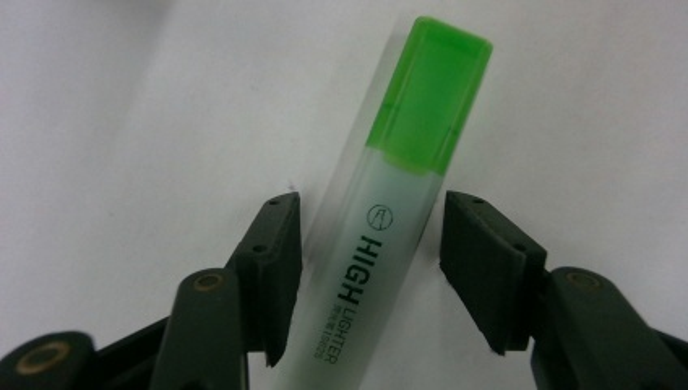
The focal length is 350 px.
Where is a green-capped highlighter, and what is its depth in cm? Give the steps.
Pixel: (348, 296)
Endpoints: (344, 198), (420, 230)
Span in pixels = sqrt((420 - 344)^2 + (230 - 198)^2) = 82 px
Real span: about 2.4 cm
Distance = focal length * real span / span in pixels = 350 * 2.4 / 82 = 10.2 cm
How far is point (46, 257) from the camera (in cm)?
11.7
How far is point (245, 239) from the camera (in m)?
0.073
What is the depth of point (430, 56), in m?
0.099
